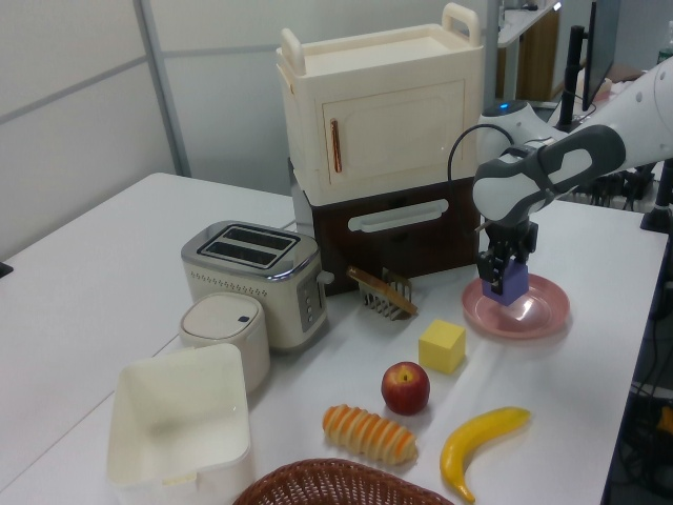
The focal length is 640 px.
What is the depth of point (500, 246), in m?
1.110
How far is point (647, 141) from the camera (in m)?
0.734
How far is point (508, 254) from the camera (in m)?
1.120
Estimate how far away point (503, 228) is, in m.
1.082
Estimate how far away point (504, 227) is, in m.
1.080
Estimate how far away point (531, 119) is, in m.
0.961
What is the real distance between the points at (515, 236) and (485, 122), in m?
0.213
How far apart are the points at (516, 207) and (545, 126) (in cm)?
15.2
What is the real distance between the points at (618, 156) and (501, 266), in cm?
40.6
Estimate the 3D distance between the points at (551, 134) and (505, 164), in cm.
11.2
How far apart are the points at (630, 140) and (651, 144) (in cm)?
2.3
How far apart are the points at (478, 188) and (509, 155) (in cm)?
6.6
